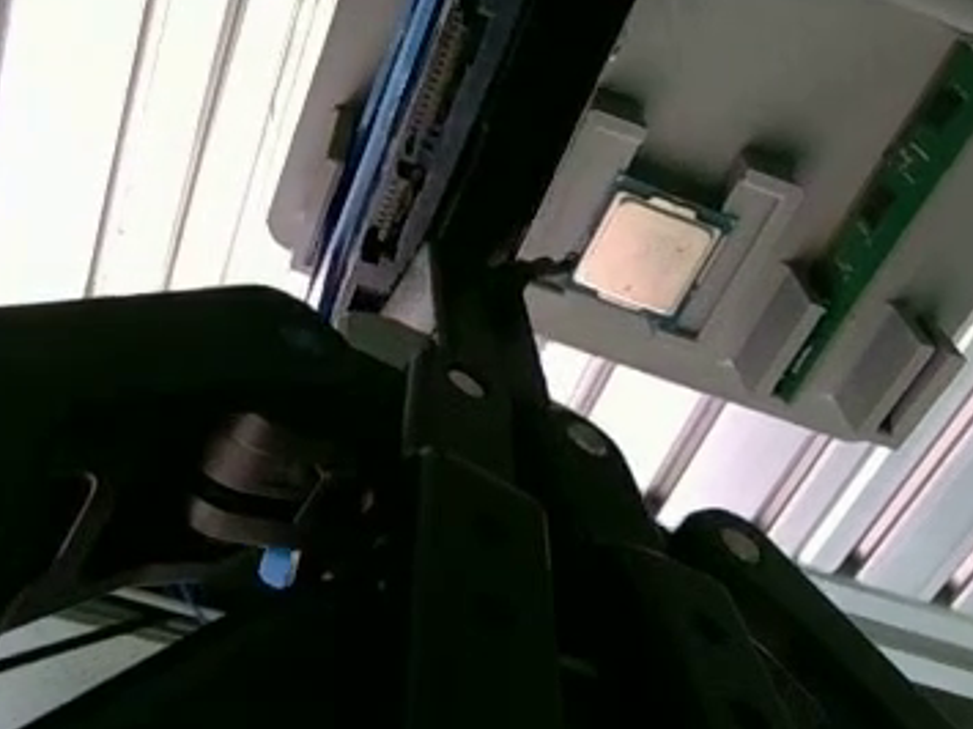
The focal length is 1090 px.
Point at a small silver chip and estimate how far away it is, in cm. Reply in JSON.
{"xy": [642, 258], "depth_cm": 30.4}
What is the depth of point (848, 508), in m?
0.370
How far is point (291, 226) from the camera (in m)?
0.320
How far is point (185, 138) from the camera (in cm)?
31.3
